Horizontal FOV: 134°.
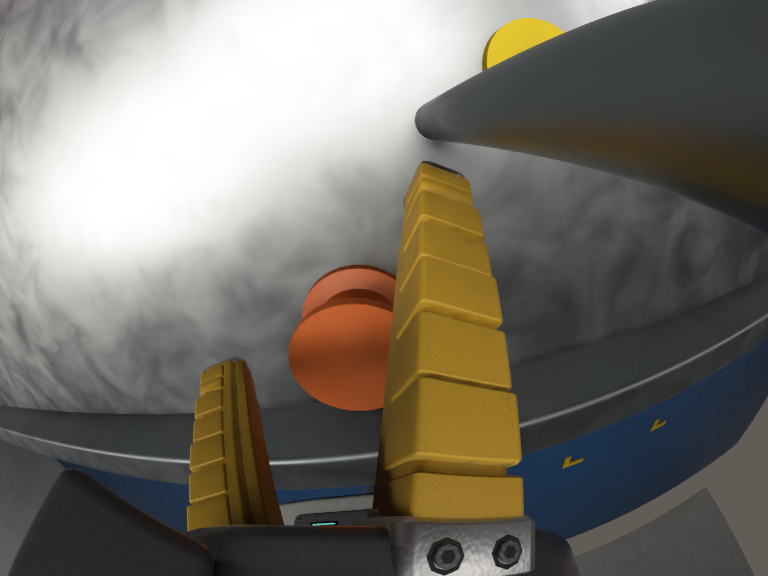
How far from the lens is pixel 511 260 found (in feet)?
0.60

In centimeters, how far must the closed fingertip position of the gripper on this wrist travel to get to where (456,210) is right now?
7.8

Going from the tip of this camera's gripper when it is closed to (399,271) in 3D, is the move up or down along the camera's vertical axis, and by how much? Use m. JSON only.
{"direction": "up", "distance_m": 0.029}

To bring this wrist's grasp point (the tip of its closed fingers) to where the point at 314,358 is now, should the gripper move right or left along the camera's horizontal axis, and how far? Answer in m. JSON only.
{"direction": "left", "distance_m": 0.028}

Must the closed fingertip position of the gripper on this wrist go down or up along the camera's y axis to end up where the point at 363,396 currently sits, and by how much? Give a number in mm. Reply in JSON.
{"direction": "down", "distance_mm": 33}

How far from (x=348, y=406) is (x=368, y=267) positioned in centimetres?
7.7

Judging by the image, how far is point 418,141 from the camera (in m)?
0.15

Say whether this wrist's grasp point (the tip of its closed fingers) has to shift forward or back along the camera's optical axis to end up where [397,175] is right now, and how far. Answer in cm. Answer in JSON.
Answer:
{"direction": "forward", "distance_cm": 2.2}

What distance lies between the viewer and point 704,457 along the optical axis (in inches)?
93.35

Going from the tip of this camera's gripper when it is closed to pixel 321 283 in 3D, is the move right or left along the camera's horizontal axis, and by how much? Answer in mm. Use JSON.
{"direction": "left", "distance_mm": 29}

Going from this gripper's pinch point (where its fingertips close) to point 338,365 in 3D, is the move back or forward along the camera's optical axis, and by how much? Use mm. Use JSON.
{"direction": "forward", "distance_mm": 19}

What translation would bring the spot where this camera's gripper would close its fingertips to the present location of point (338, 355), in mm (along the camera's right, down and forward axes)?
(-16, 8, 16)

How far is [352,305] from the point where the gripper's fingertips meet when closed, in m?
0.02

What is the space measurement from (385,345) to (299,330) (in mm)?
41

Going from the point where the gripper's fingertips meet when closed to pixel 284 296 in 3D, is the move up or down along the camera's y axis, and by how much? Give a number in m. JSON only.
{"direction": "up", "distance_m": 0.019}

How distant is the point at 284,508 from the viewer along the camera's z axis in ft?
1.11

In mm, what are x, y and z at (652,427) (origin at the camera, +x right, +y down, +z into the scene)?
(1998, 1038, 1717)

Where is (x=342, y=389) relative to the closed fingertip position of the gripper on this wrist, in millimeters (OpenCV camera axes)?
(-16, 28, 26)

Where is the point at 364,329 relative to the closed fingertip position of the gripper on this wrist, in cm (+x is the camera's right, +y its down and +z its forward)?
(-0.3, -0.6, 1.0)

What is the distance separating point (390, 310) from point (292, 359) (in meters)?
0.06
